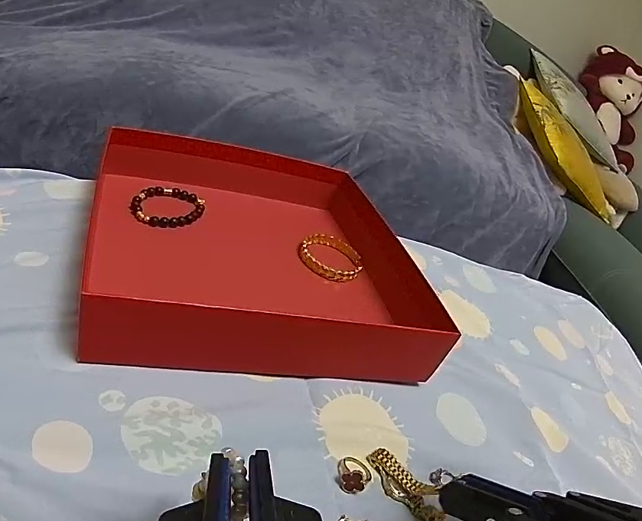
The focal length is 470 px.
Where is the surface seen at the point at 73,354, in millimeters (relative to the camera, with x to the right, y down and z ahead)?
(-134, 48, 229)

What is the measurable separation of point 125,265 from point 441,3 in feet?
5.229

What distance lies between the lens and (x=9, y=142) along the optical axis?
661mm

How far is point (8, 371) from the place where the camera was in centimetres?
20.0

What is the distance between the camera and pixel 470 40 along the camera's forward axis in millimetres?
1518

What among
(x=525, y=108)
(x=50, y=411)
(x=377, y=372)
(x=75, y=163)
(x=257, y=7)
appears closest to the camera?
(x=50, y=411)

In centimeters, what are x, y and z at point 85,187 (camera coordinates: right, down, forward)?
(-19.9, -7.0, 37.3)

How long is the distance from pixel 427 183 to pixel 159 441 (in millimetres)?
910

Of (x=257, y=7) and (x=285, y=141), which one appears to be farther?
(x=257, y=7)

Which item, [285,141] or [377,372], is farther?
[285,141]

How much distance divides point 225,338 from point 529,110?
1548 mm

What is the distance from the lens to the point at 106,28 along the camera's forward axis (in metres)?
0.916

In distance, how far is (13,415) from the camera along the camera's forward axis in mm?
182

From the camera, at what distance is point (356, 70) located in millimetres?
1214

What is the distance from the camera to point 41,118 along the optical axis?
0.670 meters

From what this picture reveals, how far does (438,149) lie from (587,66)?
5.109 feet

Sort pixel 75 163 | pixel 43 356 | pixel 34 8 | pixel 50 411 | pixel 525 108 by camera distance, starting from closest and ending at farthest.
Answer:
1. pixel 50 411
2. pixel 43 356
3. pixel 75 163
4. pixel 34 8
5. pixel 525 108

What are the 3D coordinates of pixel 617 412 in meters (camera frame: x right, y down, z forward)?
(0.357, 0.154, 0.459)

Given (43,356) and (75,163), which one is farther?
(75,163)

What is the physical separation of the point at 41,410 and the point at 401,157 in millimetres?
897

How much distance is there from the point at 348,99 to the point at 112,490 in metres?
1.008

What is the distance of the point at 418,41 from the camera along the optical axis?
54.26 inches

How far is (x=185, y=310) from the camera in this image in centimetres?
22.9
